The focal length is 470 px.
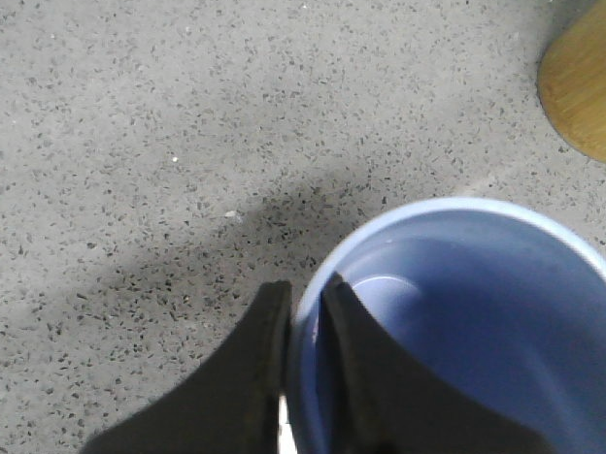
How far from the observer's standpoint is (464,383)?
171mm

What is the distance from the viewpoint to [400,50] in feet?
0.80

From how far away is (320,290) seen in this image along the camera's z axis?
0.12 m

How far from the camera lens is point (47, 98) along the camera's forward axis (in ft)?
0.71

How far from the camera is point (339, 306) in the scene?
105 mm

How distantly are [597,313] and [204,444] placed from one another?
0.11m

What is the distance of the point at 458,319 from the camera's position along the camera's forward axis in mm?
177

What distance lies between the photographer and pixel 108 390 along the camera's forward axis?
0.20 meters

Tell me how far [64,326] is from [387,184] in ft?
0.51

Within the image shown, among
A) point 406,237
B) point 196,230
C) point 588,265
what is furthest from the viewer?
point 196,230

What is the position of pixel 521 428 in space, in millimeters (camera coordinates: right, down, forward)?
(29, 26, 64)

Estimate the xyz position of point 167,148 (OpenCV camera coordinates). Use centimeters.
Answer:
(-6.3, -3.6, 22.0)

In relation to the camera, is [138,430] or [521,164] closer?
[138,430]

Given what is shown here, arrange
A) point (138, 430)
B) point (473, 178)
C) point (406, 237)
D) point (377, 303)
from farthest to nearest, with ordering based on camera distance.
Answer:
1. point (473, 178)
2. point (377, 303)
3. point (406, 237)
4. point (138, 430)

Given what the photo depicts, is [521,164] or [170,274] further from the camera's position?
[521,164]

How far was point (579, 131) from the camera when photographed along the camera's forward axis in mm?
237

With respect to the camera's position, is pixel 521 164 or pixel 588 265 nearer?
pixel 588 265

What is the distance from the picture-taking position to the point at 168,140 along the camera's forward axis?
220 millimetres

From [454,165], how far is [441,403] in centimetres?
18.5

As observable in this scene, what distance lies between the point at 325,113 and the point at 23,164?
0.14 meters

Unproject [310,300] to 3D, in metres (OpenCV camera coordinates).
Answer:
(0.002, 0.017, 0.114)

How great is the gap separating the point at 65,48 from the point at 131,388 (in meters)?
0.16

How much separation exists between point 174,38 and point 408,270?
15.7 centimetres
